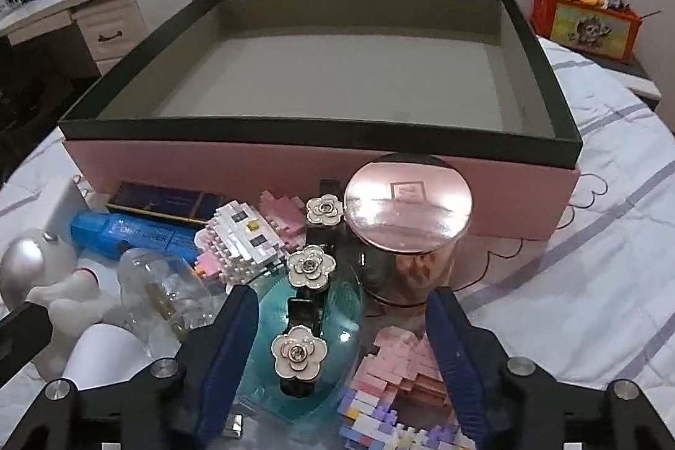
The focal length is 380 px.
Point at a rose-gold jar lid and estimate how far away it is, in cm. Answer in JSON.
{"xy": [408, 203], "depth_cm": 13.0}
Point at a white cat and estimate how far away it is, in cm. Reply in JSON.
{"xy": [239, 243], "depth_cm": 15.4}
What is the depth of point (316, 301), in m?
0.115
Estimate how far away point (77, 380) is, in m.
0.096
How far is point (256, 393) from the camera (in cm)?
11.6
